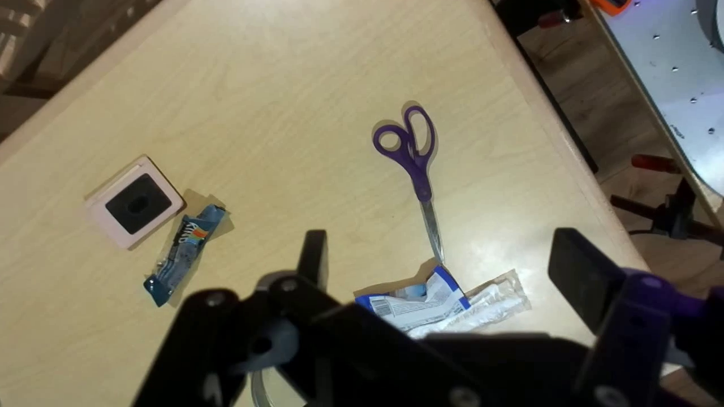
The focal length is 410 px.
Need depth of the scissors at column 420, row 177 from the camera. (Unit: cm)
50.5 centimeters
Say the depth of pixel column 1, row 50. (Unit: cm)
57.2 centimeters
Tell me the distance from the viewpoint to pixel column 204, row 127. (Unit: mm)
521 millimeters
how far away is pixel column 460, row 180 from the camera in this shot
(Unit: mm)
506 millimeters
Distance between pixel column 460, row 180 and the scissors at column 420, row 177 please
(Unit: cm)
4.9 centimeters
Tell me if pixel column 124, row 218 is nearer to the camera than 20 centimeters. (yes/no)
no
